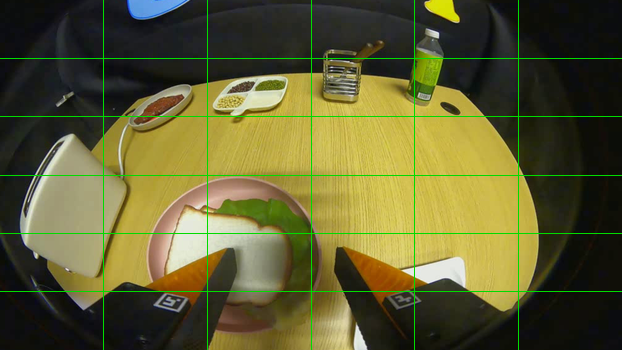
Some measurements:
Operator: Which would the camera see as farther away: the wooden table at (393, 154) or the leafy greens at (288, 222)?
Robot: My answer is the wooden table.
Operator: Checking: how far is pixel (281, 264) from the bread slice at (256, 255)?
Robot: Somewhere around 0.025 m.
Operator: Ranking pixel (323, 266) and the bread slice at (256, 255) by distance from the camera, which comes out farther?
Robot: Pixel (323, 266), by depth.
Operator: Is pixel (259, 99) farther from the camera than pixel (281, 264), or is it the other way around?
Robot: Pixel (259, 99) is the farther one.
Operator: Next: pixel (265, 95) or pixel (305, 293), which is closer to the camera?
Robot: The closer one is pixel (305, 293).
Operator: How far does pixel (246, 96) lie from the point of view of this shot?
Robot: The camera is 0.390 m from pixel (246, 96).
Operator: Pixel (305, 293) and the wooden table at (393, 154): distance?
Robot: I'd say 0.243 m.
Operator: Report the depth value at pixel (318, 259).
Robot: 0.172 m or so.
